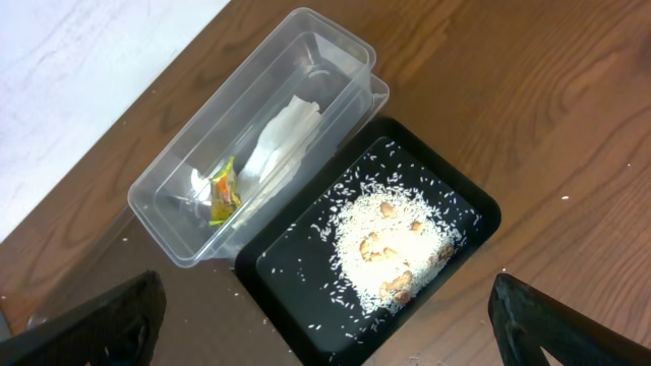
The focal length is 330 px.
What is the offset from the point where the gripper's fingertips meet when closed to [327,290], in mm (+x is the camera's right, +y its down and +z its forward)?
(6, 98, 308)

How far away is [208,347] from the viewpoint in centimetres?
42.0

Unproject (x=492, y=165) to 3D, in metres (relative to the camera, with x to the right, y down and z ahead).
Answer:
(0.205, -0.019, 0.396)

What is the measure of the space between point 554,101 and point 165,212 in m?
0.501

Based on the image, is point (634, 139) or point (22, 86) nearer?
point (634, 139)

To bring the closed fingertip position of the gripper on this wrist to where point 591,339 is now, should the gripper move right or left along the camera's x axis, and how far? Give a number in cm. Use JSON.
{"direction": "right", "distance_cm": 5.1}

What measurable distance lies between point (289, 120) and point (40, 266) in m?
0.468

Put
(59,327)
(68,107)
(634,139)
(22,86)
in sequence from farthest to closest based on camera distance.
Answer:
1. (68,107)
2. (22,86)
3. (634,139)
4. (59,327)

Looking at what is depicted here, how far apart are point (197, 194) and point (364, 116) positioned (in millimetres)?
258

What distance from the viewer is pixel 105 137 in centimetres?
56.2

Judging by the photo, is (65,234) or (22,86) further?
(65,234)

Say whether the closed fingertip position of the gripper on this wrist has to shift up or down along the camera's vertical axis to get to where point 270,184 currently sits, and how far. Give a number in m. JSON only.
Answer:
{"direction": "up", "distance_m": 0.031}

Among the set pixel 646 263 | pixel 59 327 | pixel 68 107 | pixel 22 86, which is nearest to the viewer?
pixel 59 327

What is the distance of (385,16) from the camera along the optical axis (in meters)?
0.490

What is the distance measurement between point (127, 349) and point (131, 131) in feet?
1.825

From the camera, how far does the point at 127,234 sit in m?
0.496

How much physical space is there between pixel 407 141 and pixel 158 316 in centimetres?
37.4

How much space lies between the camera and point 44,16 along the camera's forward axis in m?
0.411

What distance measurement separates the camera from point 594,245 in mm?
349

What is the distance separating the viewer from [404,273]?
384mm

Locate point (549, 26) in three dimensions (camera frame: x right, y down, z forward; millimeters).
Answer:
(295, -201, 424)

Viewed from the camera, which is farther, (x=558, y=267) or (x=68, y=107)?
(x=68, y=107)

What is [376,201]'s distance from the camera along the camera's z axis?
41.5cm

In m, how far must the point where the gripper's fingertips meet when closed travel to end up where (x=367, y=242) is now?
0.317

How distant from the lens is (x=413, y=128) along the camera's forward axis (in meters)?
0.433

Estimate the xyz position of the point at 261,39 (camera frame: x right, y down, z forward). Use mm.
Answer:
(-98, -231, 535)

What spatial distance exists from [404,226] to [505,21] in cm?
31.1
